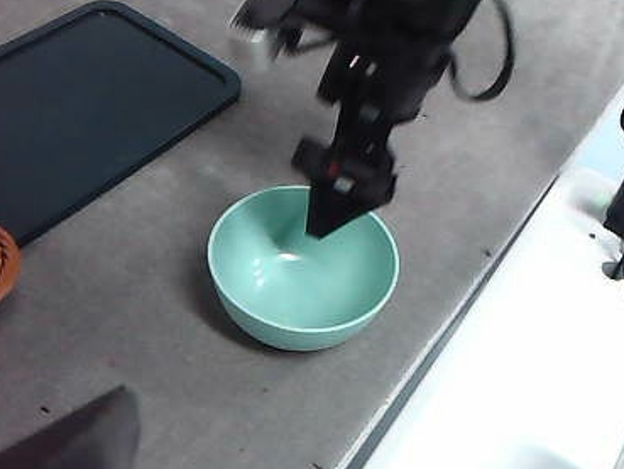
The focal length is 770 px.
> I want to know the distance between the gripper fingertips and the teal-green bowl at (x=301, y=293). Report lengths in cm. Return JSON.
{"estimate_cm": 42.2}
